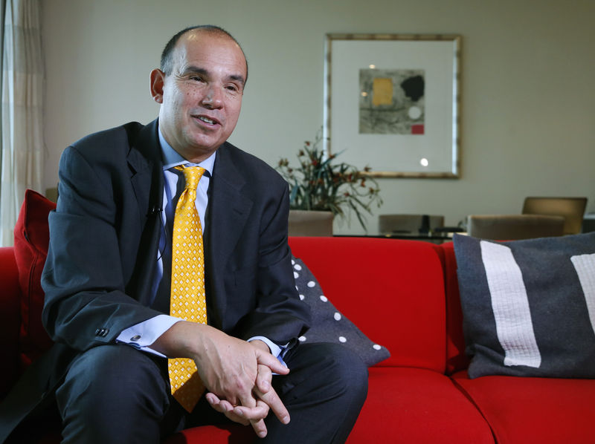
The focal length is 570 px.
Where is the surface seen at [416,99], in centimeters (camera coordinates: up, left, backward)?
(117, -113, -546)

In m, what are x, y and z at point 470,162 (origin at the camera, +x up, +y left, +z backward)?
(0.57, -1.65, -5.46)

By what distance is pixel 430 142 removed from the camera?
5457 mm

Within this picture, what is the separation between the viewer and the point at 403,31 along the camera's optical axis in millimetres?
5441

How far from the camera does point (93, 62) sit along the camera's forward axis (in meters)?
5.46

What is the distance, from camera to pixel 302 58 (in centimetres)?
546

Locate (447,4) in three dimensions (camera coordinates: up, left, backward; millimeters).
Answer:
(2060, -1415, -5422)

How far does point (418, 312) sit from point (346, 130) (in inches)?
154

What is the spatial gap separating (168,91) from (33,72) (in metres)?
4.31

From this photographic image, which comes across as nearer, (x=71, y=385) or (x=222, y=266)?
(x=71, y=385)

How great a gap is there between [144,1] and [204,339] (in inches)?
200

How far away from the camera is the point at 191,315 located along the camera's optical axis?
1.28m

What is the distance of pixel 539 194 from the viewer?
549cm

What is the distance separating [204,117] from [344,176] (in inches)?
82.2

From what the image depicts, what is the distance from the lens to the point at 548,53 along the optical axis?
542 centimetres

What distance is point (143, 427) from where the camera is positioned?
1.04m

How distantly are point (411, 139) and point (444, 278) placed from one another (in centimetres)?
381

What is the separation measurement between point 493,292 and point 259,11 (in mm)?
4477

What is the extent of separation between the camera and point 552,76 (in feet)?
17.8

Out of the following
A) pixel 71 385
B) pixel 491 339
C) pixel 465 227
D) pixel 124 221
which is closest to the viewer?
pixel 71 385

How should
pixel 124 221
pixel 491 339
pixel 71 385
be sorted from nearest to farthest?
1. pixel 71 385
2. pixel 124 221
3. pixel 491 339

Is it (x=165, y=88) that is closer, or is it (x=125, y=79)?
(x=165, y=88)
